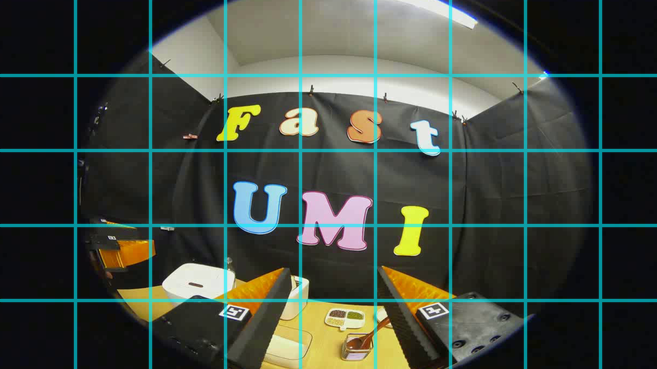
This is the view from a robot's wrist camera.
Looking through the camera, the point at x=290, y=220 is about 0.883 m away.
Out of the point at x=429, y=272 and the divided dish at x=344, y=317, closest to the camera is the divided dish at x=344, y=317.
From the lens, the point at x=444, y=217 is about 0.835 m away.
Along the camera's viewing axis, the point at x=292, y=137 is 1.002 m out.
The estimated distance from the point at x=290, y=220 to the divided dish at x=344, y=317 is 0.603 m.
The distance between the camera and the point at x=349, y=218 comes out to 0.865 m.
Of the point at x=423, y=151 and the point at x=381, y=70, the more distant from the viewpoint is the point at x=381, y=70.
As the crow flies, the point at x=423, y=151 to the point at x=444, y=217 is 0.464 m.
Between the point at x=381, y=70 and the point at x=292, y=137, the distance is 1.133 m.
